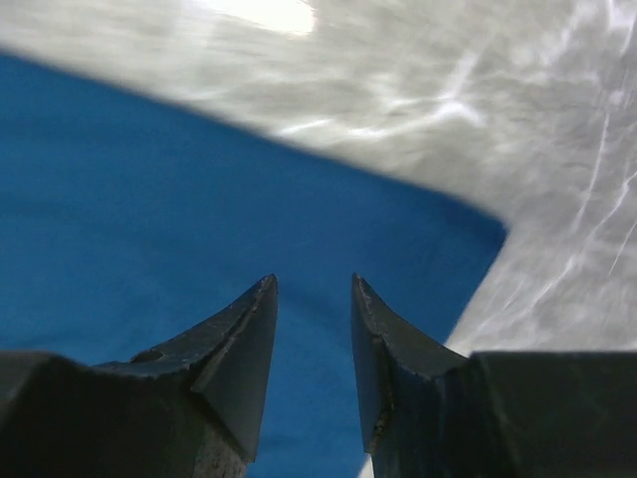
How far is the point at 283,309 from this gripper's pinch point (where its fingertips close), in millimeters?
104

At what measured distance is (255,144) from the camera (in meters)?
0.204

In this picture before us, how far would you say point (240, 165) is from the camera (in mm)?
210

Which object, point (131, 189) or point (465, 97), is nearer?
point (465, 97)

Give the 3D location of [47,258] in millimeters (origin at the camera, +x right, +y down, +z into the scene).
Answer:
(-192, 15, 266)

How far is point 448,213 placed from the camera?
202 millimetres

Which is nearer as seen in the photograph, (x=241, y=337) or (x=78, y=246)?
(x=241, y=337)

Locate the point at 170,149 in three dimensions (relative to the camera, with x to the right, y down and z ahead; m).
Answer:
(-0.085, -0.048, 0.213)

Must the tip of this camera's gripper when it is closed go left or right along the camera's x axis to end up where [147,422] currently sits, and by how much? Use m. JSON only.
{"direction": "left", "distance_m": 0.019}

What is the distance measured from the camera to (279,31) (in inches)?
7.13

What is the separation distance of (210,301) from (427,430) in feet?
0.742

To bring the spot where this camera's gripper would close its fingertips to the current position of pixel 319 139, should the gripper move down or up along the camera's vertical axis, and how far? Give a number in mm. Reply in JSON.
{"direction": "up", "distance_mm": 68}

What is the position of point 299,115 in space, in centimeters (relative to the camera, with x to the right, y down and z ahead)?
(-1.4, -6.1, 19.6)

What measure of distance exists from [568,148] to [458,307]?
0.327 ft

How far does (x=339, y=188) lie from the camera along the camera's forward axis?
0.674ft

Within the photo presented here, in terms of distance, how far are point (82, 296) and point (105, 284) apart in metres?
0.025

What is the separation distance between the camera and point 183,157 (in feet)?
0.700

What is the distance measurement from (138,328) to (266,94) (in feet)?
0.626

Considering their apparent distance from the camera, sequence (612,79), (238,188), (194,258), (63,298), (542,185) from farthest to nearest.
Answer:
(63,298), (194,258), (238,188), (542,185), (612,79)

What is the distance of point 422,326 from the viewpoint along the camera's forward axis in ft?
0.764

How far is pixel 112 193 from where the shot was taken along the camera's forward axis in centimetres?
23.2

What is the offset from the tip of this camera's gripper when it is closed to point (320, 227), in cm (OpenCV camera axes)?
(0.2, -2.4, 6.8)

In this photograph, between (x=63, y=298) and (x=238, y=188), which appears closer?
(x=238, y=188)

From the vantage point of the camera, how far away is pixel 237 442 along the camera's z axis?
0.087 m

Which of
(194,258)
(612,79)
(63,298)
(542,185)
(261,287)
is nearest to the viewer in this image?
(261,287)

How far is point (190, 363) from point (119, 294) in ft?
0.763
